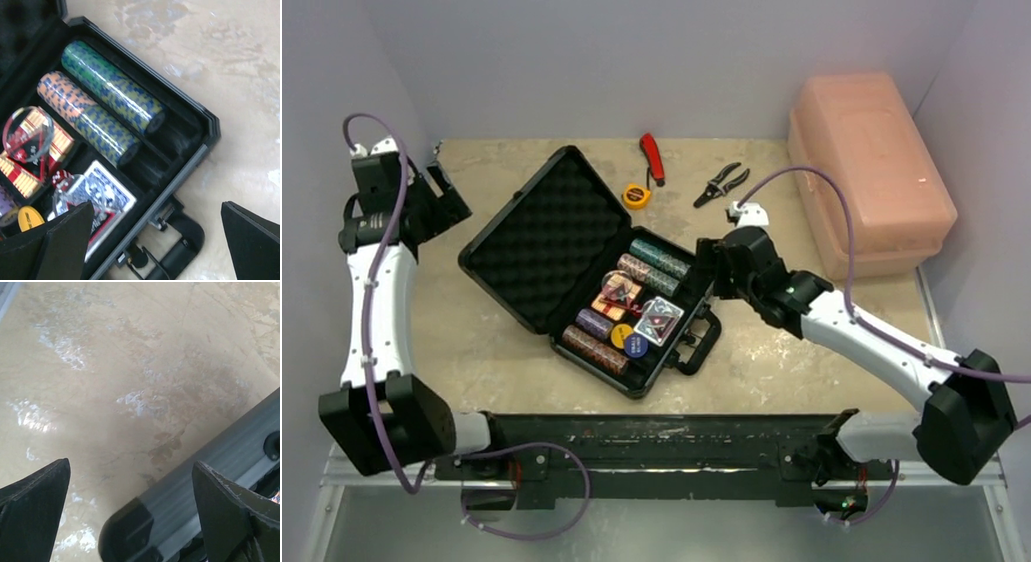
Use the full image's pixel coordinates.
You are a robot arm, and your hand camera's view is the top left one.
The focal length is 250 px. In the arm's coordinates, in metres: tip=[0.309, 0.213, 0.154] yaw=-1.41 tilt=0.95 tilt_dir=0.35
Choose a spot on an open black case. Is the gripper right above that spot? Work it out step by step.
Open black case: at (201, 137)
Where the gripper would land: (189, 198)
Offset right in the picture ≈ 0.019 m
Offset up in the picture ≈ 0.060 m
Picture right, in the arm's axes = (cos(yaw), sin(yaw)) = (cos(-1.41), sin(-1.41)) = (0.160, -0.987)
Picture up, in the arm's axes = (-sin(yaw), cos(yaw)) = (0.987, 0.160)
Move = offset right × picture right + offset up × picture up = 0.019 × (0.160, -0.987) + 0.060 × (0.987, 0.160) = (0.062, -0.009) m
Target = tip + move = (0.309, 0.213) + (0.062, -0.009) = (0.371, 0.204) m
Length of the move = √(0.062² + (-0.009)²) = 0.063 m
Lined up (within 0.02 m)? 0.063 ≥ 0.02, so no
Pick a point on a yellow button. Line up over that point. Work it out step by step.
Yellow button: at (30, 217)
Where the gripper would land: (189, 198)
Offset right in the picture ≈ -0.179 m
Offset up in the picture ≈ -0.022 m
Picture right, in the arm's axes = (cos(yaw), sin(yaw)) = (cos(-1.41), sin(-1.41)) = (0.160, -0.987)
Picture up, in the arm's axes = (-sin(yaw), cos(yaw)) = (0.987, 0.160)
Move = offset right × picture right + offset up × picture up = -0.179 × (0.160, -0.987) + (-0.022) × (0.987, 0.160) = (-0.050, 0.173) m
Target = tip + move = (0.309, 0.213) + (-0.050, 0.173) = (0.259, 0.386) m
Length of the move = √((-0.050)² + 0.173²) = 0.180 m
Lined up before the move (within 0.02 m)? 0.180 ≥ 0.02, so no
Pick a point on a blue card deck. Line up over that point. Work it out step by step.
Blue card deck: at (100, 193)
Where the gripper would land: (189, 198)
Offset right in the picture ≈ -0.091 m
Offset up in the picture ≈ 0.006 m
Picture right, in the arm's axes = (cos(yaw), sin(yaw)) = (cos(-1.41), sin(-1.41)) = (0.160, -0.987)
Picture up, in the arm's axes = (-sin(yaw), cos(yaw)) = (0.987, 0.160)
Move = offset right × picture right + offset up × picture up = -0.091 × (0.160, -0.987) + 0.006 × (0.987, 0.160) = (-0.009, 0.091) m
Target = tip + move = (0.309, 0.213) + (-0.009, 0.091) = (0.300, 0.304) m
Length of the move = √((-0.009)² + 0.091²) = 0.091 m
Lined up before the move (within 0.02 m)? 0.091 ≥ 0.02, so no
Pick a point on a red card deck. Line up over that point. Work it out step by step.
Red card deck: at (35, 154)
Where the gripper would land: (189, 198)
Offset right in the picture ≈ -0.168 m
Offset up in the picture ≈ 0.050 m
Picture right, in the arm's axes = (cos(yaw), sin(yaw)) = (cos(-1.41), sin(-1.41)) = (0.160, -0.987)
Picture up, in the arm's axes = (-sin(yaw), cos(yaw)) = (0.987, 0.160)
Move = offset right × picture right + offset up × picture up = -0.168 × (0.160, -0.987) + 0.050 × (0.987, 0.160) = (0.022, 0.174) m
Target = tip + move = (0.309, 0.213) + (0.022, 0.174) = (0.331, 0.387) m
Length of the move = √(0.022² + 0.174²) = 0.175 m
Lined up before the move (within 0.02 m)? 0.175 ≥ 0.02, so no
